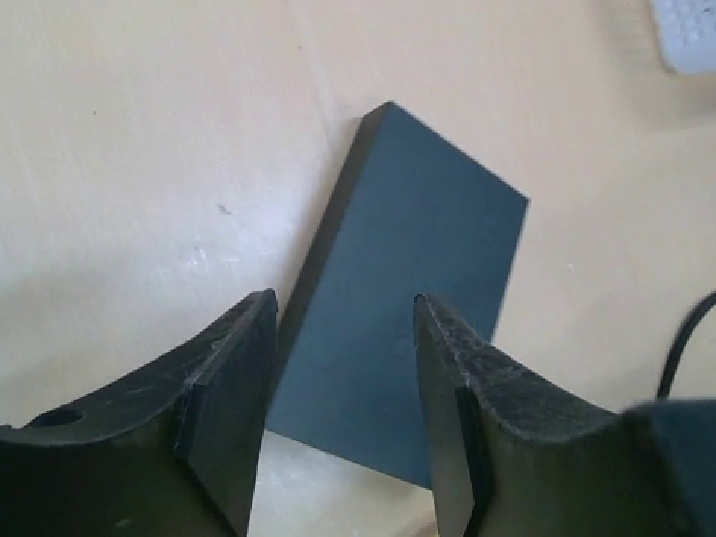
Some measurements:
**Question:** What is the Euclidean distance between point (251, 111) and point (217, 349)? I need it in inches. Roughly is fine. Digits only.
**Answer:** 7

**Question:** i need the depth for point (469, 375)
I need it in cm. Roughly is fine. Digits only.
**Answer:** 9

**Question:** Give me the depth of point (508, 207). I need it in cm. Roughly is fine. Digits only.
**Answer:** 31

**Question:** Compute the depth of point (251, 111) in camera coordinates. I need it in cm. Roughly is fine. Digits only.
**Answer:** 27

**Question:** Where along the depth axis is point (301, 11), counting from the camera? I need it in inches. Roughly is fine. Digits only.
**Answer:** 11

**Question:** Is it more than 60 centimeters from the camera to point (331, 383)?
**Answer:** no

